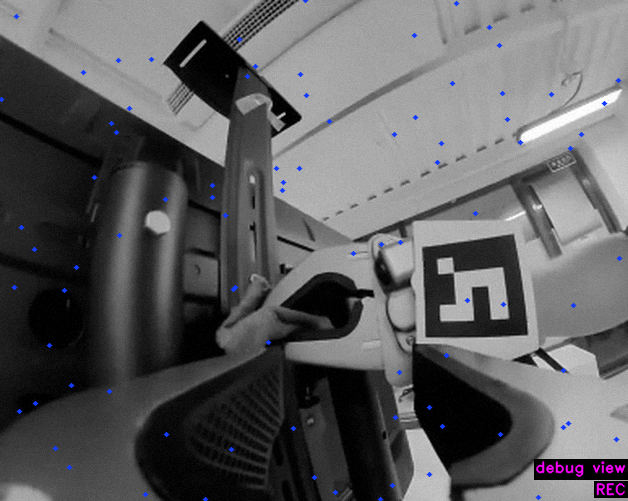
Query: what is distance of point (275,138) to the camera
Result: 4.9 ft
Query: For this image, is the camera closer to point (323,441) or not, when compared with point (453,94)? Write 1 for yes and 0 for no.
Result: 1
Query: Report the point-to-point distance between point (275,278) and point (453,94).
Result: 7.4 ft
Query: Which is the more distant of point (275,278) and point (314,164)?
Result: Point (314,164)
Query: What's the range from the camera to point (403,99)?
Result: 5.5 ft
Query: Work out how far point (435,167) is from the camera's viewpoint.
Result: 8.7 ft
